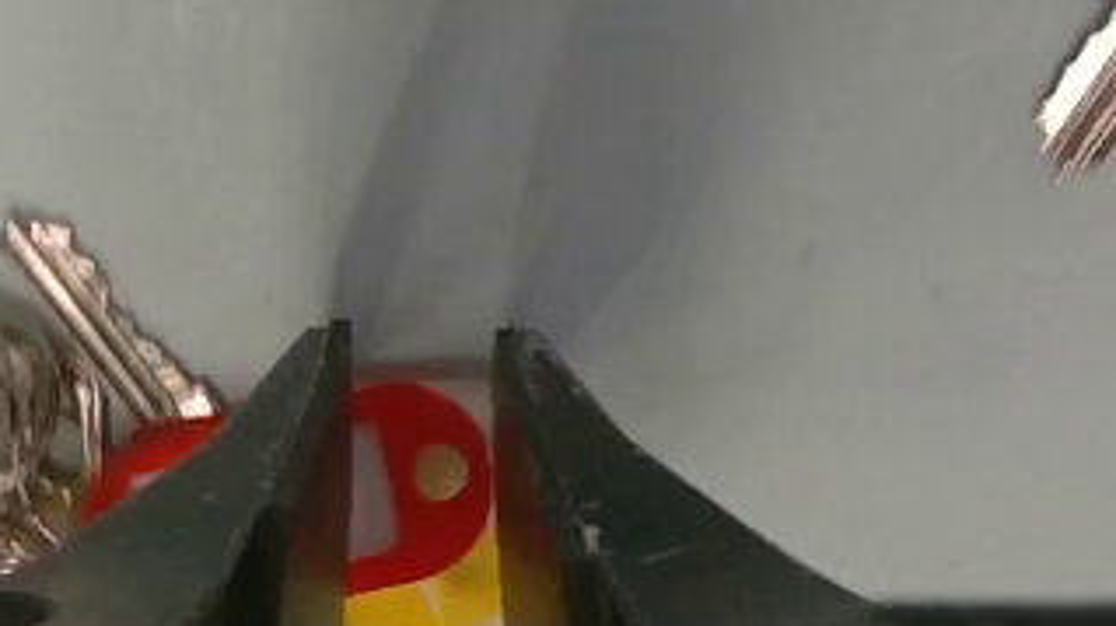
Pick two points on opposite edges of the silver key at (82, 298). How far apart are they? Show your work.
Actual span ≈ 3.0 cm
Opposite edges: (9, 214), (183, 415)
Apparent span = √((183 − 9)² + (415 − 214)²) = 266 px
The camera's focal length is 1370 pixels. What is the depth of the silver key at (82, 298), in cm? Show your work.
Depth = focal length × actual span / apparent span = 1370 × 3.0 / 266 = 15.5 cm
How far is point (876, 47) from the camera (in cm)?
13.1
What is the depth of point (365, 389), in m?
0.154
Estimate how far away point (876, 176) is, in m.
0.138
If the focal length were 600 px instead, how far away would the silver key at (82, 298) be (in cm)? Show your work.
Depth = focal length × actual span / apparent span = 600 × 3.0 / 266 = 6.8 cm
